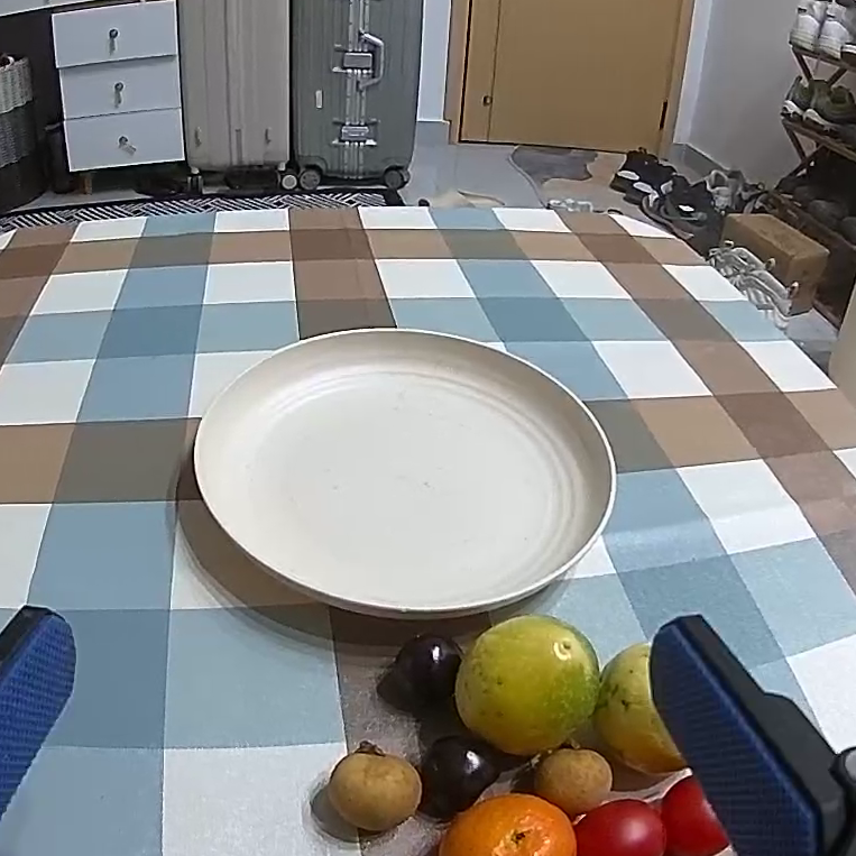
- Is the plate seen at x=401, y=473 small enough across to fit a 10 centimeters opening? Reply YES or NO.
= NO
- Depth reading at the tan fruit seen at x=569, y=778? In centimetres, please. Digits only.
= 23.3
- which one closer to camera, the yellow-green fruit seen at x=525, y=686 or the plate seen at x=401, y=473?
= yellow-green fruit
